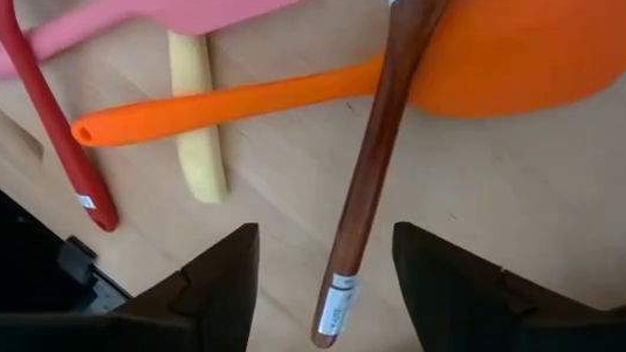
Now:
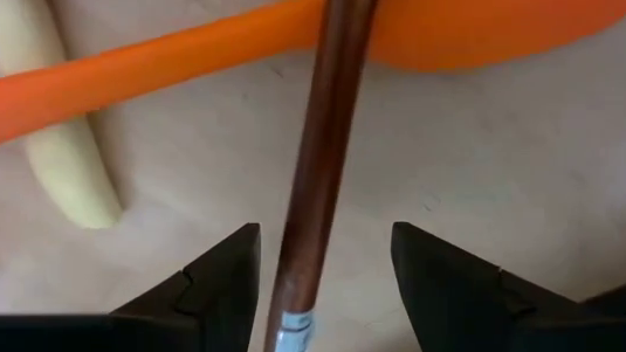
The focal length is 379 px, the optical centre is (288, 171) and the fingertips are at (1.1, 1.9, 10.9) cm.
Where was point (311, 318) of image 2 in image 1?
[354, 282]
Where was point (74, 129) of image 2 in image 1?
[208, 133]
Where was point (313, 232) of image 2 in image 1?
[361, 216]
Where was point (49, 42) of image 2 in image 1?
[205, 78]
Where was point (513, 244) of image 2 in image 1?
[517, 257]
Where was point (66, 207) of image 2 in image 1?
[193, 185]
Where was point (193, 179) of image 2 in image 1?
[281, 175]
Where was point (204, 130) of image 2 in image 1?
[294, 141]
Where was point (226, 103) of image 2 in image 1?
[312, 124]
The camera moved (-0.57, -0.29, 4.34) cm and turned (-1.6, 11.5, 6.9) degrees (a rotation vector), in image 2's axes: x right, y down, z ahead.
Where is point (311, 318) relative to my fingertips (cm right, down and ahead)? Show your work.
In image 1: (354, 282)
Lens distortion: small
With the camera's turn undone = (354, 282) rotated by (1.6, -11.5, -6.9) degrees = (289, 265)
Disparity in y = 265 − 318 = -53 px
Pixels from centre = 265 − 171 = 94 px
Depth = (focal length × move down − pixels from centre × move ahead) / disparity = (379 × (-0.29) − 94 × 4.34) / (-53) = (-109.91 − 407.96) / (-53) = -517.87 / (-53) = 9.8 cm
Right of the camera = (x − centre x) × depth / focal length = (311 − 288) × 9.8 / 379 = 0.6 cm
Down from the camera = (y − centre y) × depth / focal length = (318 − 171) × 9.8 / 379 = 3.8 cm
Offset = (right, down, depth) − fingertips = (0.6, 3.8, 9.8) − (1.1, 1.9, 10.9) = (-0.5, 1.9, -1.1) cm
Between the fingers? maybe
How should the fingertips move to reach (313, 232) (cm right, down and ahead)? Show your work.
In image 1: (361, 216)
Lens distortion: small
With the camera's turn undone = (361, 216) rotated by (1.6, -11.5, -6.9) degrees = (288, 200)
Disparity in y = 200 − 232 = -32 px
Pixels from centre = 200 − 171 = 29 px
Depth = (focal length × move down − pixels from centre × move ahead) / disparity = (379 × (-0.29) − 29 × 4.34) / (-32) = (-109.91 − 125.86) / (-32) = -235.77 / (-32) = 7.4 cm
Right of the camera = (x − centre x) × depth / focal length = (313 − 288) × 7.4 / 379 = 0.5 cm
Down from the camera = (y − centre y) × depth / focal length = (232 − 171) × 7.4 / 379 = 1.2 cm
Offset = (right, down, depth) − fingertips = (0.5, 1.2, 7.4) − (1.1, 1.9, 10.9) = (-0.6, -0.7, -3.5) cm
Between the fingers? no
